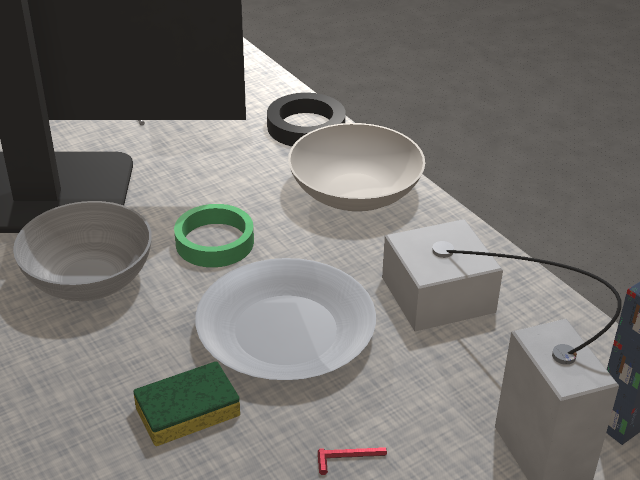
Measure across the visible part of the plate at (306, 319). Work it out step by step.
Physical size ~ 19.2 cm
Opposite edges: (195, 319), (375, 319)
Size in pixels = 375 - 195 = 180 px
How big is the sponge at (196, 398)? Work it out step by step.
Physical size ~ 9.3 cm
Opposite edges: (141, 419), (231, 386)
Size in pixels = sqrt((231 - 141)**2 + (419 - 386)**2) = 96 px
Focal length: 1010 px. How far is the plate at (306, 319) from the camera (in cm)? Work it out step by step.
Depth = focal length * physical size / size in pixels = 1010 * 19.2 / 180 = 107.7 cm
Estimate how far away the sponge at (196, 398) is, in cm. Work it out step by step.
Depth = focal length * physical size / size in pixels = 1010 * 9.3 / 96 = 97.8 cm
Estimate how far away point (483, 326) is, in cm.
111.5
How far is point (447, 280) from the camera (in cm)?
107.6
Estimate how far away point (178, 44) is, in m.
1.174
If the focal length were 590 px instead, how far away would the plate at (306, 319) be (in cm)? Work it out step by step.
Depth = focal length * physical size / size in pixels = 590 * 19.2 / 180 = 62.9 cm
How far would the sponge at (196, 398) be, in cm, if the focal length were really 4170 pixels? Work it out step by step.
Depth = focal length * physical size / size in pixels = 4170 * 9.3 / 96 = 404.0 cm
